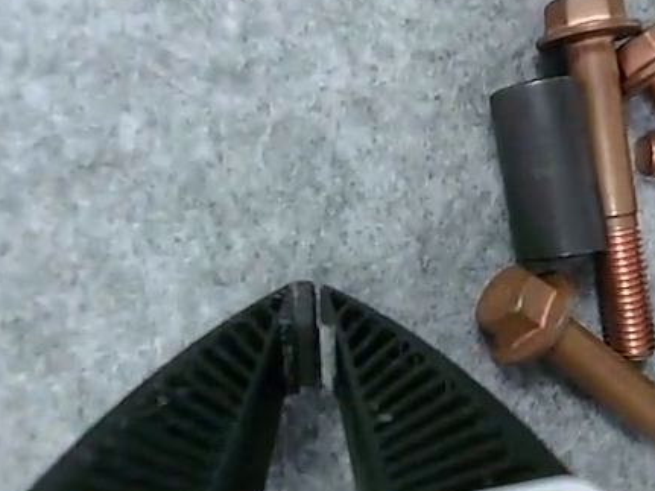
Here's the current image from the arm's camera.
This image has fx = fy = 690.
**Depth estimate for point [50, 257], please. Tell me briefly.**
Approximately 11.8 centimetres.

**Quick one: depth of point [306, 289]? Tell me briefly.**
Approximately 12.4 centimetres.

**Which is farther from the spot the photo was taken from, point [230, 181] or point [362, 409]? Tell me briefly.**
Point [230, 181], by depth.

**In this picture, how far from the camera is point [192, 186]? Answer in a sentence.**
I'd say 12.3 centimetres.

**At what distance from the camera does point [110, 405] appear? Answer in a sentence.**
I'd say 12.1 centimetres.

**Estimate the camera's range to point [581, 163]. Tell me briefly.**
Looks like 12.5 centimetres.

